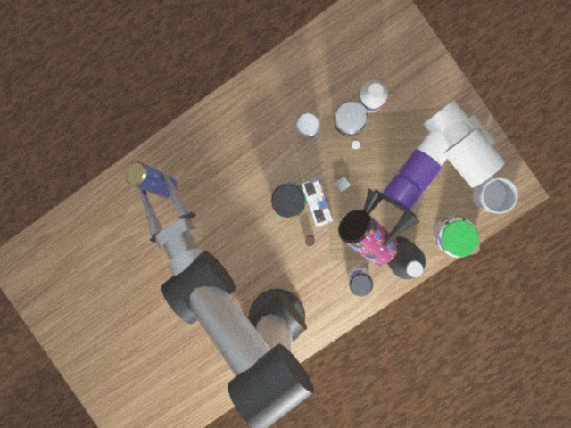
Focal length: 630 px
Please tell me the depth of the mug at (495, 195) as seen from the camera. A rough figure will do.
The mug at (495, 195) is at a depth of 1.5 m.

Estimate the distance that separates the can at (308, 126) and the mug at (495, 195). A rough figure will do.
Between the can at (308, 126) and the mug at (495, 195), the distance is 0.5 m.

Can you estimate how far the surface at (249, 311) is from the surface at (382, 248)? A rough figure will do.
The surface at (382, 248) and the surface at (249, 311) sit about 0.5 m from each other.

How far into the scene is the jar at (456, 236), counting from the camera? A rough figure will do.
The jar at (456, 236) is at a depth of 1.4 m.

From where the camera stands, is the surface at (382, 248) or the can at (308, 126) closer?
In the comparison between the surface at (382, 248) and the can at (308, 126), the closer to the camera is the surface at (382, 248).

What's the distance to the surface at (47, 128) from the camera position? A rough figure will do.
Seen from the camera, the surface at (47, 128) lies at a depth of 2.4 m.

